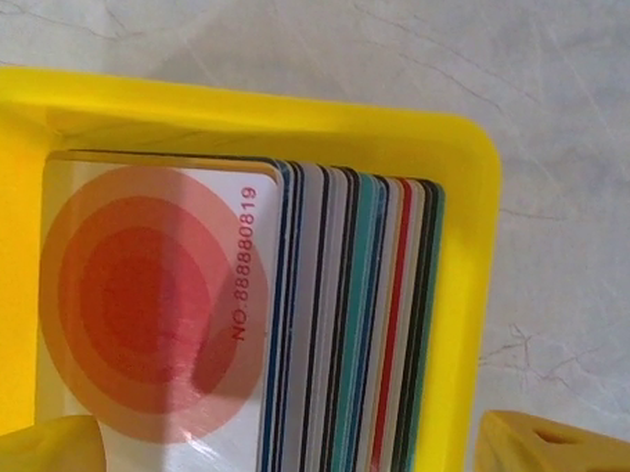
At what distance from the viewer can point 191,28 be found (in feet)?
0.406

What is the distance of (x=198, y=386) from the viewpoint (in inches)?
3.58

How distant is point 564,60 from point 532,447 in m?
0.109

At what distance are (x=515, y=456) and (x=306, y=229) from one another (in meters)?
0.046

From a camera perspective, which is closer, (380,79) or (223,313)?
(223,313)

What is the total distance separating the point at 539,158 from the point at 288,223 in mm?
91

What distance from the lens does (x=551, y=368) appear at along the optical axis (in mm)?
158

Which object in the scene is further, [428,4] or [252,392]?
[428,4]

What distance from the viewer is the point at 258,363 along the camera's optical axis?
8.9 cm

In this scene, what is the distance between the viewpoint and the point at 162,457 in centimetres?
9.3

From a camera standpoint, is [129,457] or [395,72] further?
[395,72]

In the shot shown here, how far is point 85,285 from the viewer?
0.307 ft

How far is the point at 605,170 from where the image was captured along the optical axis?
0.154 metres

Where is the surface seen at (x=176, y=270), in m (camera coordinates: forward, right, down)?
(0.090, -0.023, 0.006)

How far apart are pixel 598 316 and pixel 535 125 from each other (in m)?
0.058

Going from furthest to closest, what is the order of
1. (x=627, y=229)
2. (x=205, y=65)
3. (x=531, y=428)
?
(x=627, y=229)
(x=205, y=65)
(x=531, y=428)

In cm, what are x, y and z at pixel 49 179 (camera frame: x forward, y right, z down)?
(9.6, -4.9, -1.0)

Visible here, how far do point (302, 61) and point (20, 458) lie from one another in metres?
0.100

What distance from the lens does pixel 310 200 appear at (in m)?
0.088

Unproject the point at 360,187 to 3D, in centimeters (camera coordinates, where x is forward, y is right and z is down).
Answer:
(9.2, 0.8, -0.8)

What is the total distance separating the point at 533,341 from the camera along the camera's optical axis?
15.5 centimetres

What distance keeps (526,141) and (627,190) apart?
0.115 feet

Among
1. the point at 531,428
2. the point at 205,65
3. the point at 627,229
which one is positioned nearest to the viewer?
the point at 531,428
